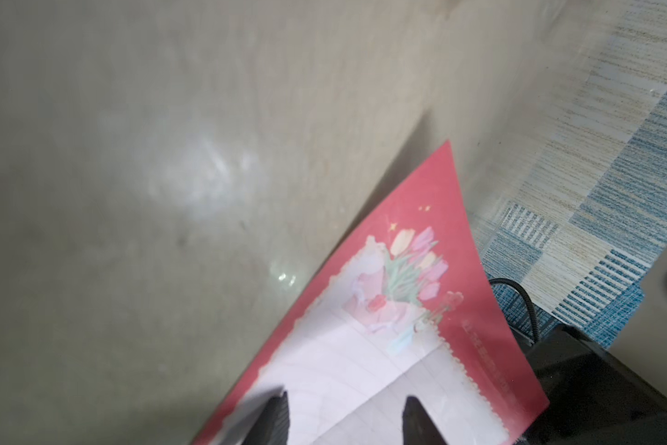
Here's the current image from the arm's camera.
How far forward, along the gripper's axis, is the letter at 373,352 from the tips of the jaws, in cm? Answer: 2.0 cm along the approach axis.
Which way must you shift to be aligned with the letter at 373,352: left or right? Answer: Right!
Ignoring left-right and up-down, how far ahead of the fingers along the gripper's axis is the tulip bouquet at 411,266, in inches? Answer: Around 0.8 in forward.
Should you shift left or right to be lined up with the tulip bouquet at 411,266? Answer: From what I can see, right.
